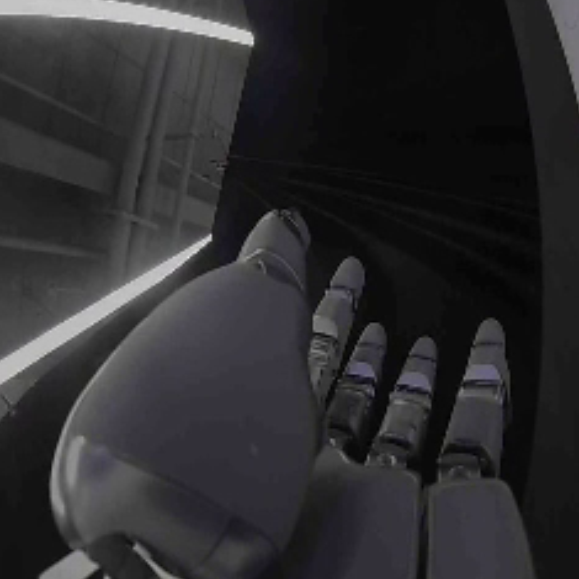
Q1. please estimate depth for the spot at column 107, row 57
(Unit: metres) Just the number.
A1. 2.07

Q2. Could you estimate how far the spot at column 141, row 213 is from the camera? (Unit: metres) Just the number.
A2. 2.16

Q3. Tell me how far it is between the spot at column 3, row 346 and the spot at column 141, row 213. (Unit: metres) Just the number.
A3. 1.39

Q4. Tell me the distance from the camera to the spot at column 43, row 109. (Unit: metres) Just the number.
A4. 1.75

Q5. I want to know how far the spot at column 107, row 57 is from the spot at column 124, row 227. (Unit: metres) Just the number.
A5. 1.14

